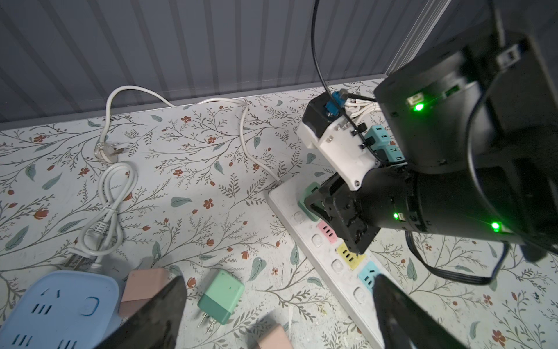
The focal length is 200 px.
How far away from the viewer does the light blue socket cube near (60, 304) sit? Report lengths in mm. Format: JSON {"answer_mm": 213}
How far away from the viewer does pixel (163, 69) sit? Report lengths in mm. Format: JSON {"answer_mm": 410}
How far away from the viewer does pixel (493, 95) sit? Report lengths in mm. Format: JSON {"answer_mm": 96}
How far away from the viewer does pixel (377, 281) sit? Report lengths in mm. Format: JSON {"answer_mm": 90}
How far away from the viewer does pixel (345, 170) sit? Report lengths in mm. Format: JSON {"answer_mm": 194}
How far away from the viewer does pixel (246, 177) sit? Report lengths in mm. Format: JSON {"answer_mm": 365}
